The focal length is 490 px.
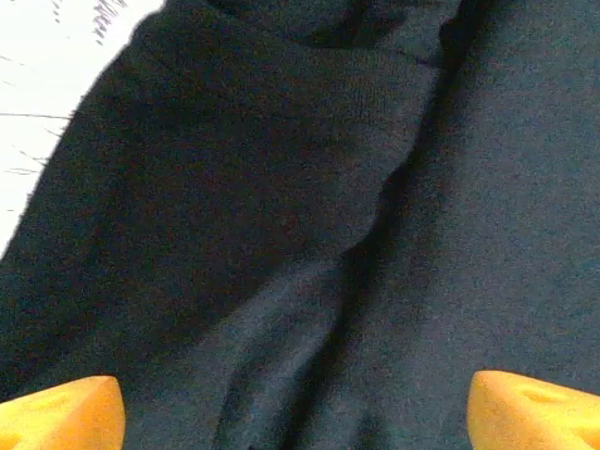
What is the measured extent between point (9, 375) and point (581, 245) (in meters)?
0.204

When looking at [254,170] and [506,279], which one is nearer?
[254,170]

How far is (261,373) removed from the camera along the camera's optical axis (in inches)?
6.04

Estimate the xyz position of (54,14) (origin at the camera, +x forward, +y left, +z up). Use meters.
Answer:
(0.139, 0.072, 0.062)

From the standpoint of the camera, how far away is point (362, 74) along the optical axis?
13.8cm

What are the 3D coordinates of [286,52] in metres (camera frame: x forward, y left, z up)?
(0.134, 0.004, 0.048)

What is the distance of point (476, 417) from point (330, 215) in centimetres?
7.3

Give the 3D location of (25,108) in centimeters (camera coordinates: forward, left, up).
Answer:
(13.8, 8.0, 3.4)

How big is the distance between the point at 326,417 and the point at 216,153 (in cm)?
8.9

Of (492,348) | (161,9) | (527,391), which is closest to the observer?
(527,391)

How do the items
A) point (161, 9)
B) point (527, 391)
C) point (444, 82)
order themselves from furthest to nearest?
point (444, 82) > point (161, 9) > point (527, 391)

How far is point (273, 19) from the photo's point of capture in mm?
139

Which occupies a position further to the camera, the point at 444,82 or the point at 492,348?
the point at 492,348

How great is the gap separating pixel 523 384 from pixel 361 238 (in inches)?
3.01

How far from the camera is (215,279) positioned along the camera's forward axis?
14.8 cm

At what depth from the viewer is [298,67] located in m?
0.135

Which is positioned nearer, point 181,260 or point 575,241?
point 181,260

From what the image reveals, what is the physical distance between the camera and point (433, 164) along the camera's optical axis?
0.519ft

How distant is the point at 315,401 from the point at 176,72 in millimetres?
109

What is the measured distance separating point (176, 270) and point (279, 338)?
39 millimetres

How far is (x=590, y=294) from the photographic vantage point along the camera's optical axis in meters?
0.195

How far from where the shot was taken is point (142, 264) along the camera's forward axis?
0.479 feet

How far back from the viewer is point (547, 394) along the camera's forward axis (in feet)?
0.265
